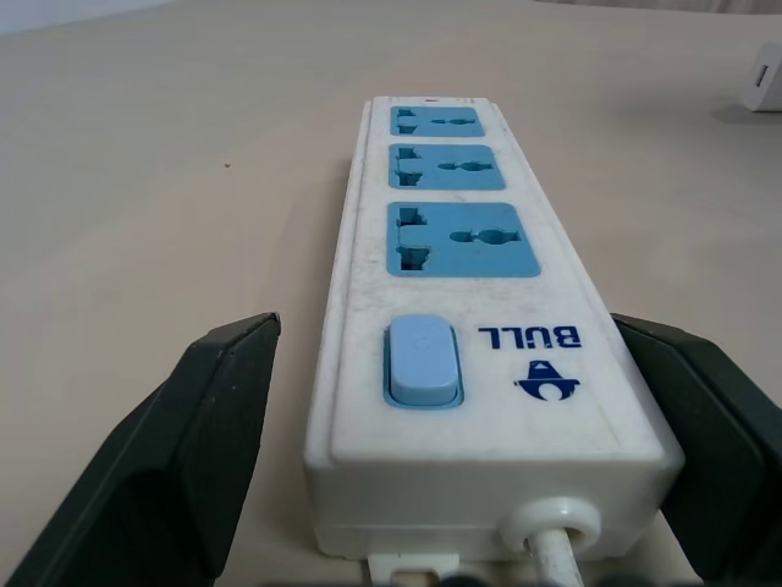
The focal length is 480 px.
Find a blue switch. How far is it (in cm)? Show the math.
Pixel: (424, 382)
Edge pixels: (387, 361), (457, 361)
Size in pixels = 457 - 387 = 70 px
True size ≈ 1.1 cm
Distance = focal length · true size / size in pixels = 480 · 1.1 / 70 = 7.5 cm
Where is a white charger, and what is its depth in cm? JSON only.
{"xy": [486, 422], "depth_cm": 7.5}
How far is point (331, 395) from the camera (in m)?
0.08
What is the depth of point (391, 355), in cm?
8.1
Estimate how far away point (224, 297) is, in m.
0.15
